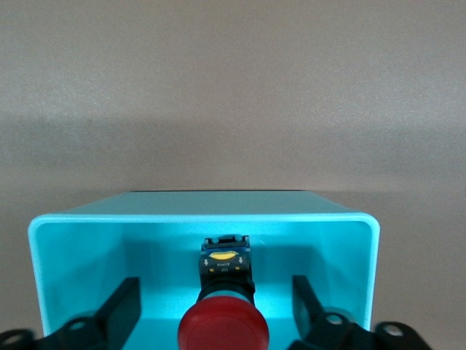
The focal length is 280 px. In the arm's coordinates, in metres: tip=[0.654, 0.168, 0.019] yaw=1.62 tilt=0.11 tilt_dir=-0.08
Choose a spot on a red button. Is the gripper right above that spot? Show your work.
Red button: at (220, 322)
Where the gripper would land: (217, 284)
Error right in the picture ≈ 0.005 m
Error up in the picture ≈ 0.011 m (as if seen from straight overhead; perspective puts the point's pixel below the landing spot)
Picture right, in the arm's axes = (cos(yaw), sin(yaw)) = (cos(1.62), sin(1.62)) = (-0.049, 0.999)
Picture up, in the arm's axes = (-sin(yaw), cos(yaw)) = (-0.999, -0.049)
Move = error right × picture right + error up × picture up = 0.005 × (-0.049, 0.999) + 0.011 × (-0.999, -0.049) = (-0.011, 0.004) m
Target = tip + move = (0.654, 0.168) + (-0.011, 0.004) = (0.643, 0.172) m
Length of the move = √((-0.011)² + 0.004²) = 0.012 m
Lined up (within 0.02 m)? 0.012 < 0.02, so yes
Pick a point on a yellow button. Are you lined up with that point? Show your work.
Yellow button: at (219, 255)
Where the gripper would land: (217, 284)
Error right in the picture ≈ 0.002 m
Error up in the picture ≈ 0.021 m
Picture right, in the arm's axes = (cos(yaw), sin(yaw)) = (cos(1.62), sin(1.62)) = (-0.049, 0.999)
Picture up, in the arm's axes = (-sin(yaw), cos(yaw)) = (-0.999, -0.049)
Move = error right × picture right + error up × picture up = 0.002 × (-0.049, 0.999) + 0.021 × (-0.999, -0.049) = (-0.021, 0.001) m
Target = tip + move = (0.654, 0.168) + (-0.021, 0.001) = (0.633, 0.169) m
Length of the move = √((-0.021)² + 0.001²) = 0.021 m
Lined up (within 0.02 m)? 0.021 ≥ 0.02, so no
